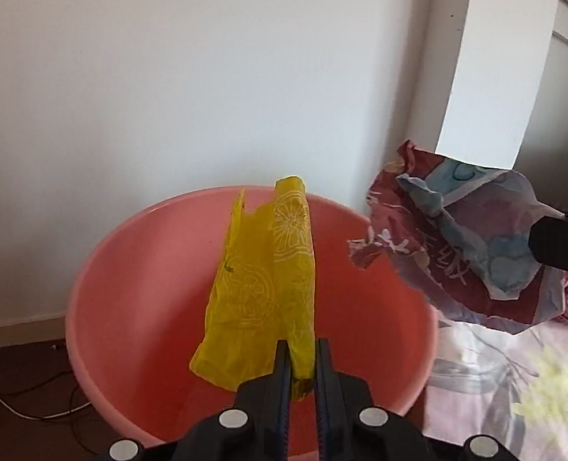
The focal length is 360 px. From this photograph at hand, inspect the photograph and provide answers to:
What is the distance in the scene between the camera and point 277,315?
5.18 inches

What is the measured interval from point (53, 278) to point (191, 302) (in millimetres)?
522

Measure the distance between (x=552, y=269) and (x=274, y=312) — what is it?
0.400 ft

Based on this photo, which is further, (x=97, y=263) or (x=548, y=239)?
(x=97, y=263)

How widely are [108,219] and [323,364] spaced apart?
0.626 metres

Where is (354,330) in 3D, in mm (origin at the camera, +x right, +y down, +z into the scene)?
(57, 81, 277)

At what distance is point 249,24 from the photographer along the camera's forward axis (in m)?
0.503

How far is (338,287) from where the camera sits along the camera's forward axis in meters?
0.287

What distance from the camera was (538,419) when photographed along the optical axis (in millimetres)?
163

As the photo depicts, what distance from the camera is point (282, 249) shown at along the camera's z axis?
0.133 m

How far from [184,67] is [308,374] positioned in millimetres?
538

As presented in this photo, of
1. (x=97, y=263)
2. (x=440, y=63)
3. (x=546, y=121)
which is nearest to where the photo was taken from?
(x=97, y=263)

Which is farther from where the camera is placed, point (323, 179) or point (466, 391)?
point (323, 179)

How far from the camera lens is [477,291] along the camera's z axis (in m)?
0.139

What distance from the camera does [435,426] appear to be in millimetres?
157

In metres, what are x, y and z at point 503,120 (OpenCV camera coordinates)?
(0.453, -0.243, 0.617)

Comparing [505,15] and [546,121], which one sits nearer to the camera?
[505,15]

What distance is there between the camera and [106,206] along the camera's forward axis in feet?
1.978

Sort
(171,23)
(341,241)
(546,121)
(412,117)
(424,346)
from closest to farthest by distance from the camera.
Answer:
(424,346)
(341,241)
(171,23)
(412,117)
(546,121)

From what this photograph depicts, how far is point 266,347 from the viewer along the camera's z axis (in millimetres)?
126

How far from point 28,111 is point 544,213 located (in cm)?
65.5

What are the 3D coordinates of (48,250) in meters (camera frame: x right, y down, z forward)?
(-0.477, 0.030, 0.604)

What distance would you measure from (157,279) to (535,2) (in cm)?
79.9
